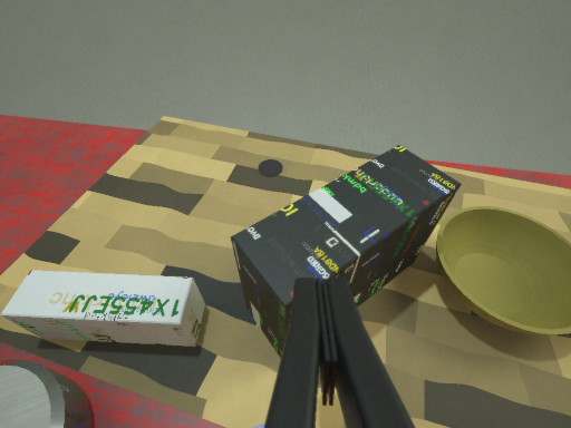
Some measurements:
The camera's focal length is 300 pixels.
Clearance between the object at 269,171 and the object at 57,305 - 139mm
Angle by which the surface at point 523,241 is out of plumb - 33 degrees
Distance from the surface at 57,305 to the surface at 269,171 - 199mm
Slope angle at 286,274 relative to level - 0 degrees
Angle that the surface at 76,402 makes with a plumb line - 0 degrees
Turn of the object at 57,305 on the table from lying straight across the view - 3 degrees
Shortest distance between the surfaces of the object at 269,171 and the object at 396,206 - 101mm
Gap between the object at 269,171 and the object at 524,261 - 153mm
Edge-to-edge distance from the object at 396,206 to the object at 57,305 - 30mm
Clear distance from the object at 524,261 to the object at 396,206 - 5mm
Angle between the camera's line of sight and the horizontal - 49 degrees
